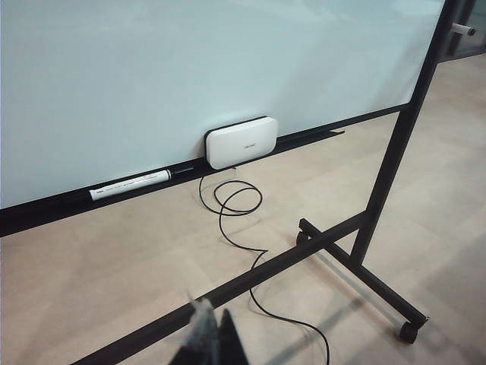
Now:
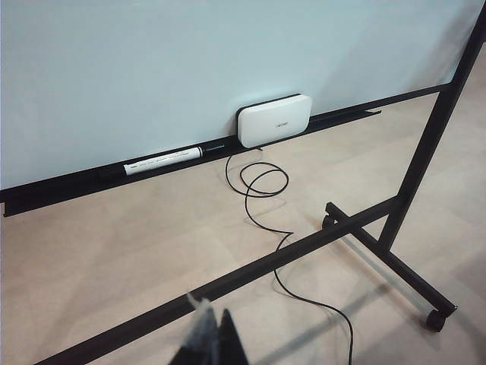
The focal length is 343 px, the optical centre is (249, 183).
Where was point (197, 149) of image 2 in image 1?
[165, 172]
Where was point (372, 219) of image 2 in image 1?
[344, 234]
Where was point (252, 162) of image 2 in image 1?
[226, 180]
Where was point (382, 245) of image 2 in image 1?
[354, 259]
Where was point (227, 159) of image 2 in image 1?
[199, 179]
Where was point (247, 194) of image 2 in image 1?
[221, 212]
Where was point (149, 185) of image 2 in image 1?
[121, 207]
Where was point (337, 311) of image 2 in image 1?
[313, 328]
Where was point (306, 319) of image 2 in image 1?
[283, 338]
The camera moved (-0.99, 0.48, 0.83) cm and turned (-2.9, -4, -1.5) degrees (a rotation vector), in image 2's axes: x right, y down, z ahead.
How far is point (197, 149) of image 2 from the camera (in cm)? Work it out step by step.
Match in image 1: (165, 172)
Lens distortion: small
Without the rotation = (165, 172) rotated by (2.9, 4, 1.5) degrees = (190, 153)
Disparity in x = 190 - 197 = -7 px, too small to triangulate
Depth ≈ 49.3 cm
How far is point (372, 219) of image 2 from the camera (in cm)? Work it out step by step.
Match in image 1: (344, 234)
Lens distortion: small
Without the rotation = (344, 234) rotated by (2.9, 4, 1.5) degrees = (368, 220)
Disparity in x = 368 - 372 = -4 px, too small to triangulate
Depth ≈ 96.1 cm
